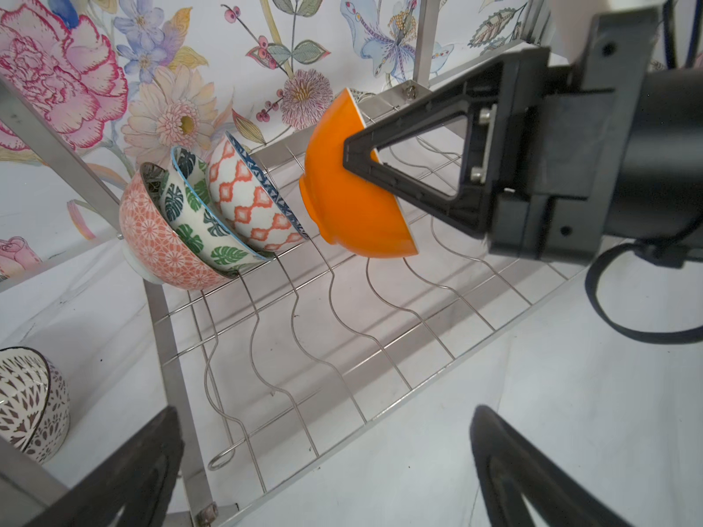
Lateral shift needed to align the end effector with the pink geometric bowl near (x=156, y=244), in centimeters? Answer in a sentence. The TCP must translate sideways to align with the pink geometric bowl near (x=156, y=244), by 12.1 centimeters to the left.
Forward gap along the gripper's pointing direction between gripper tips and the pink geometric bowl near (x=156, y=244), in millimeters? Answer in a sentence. Moving straight along its axis, the tool tip reaches the level of the pink geometric bowl near (x=156, y=244) after 136 millimeters.
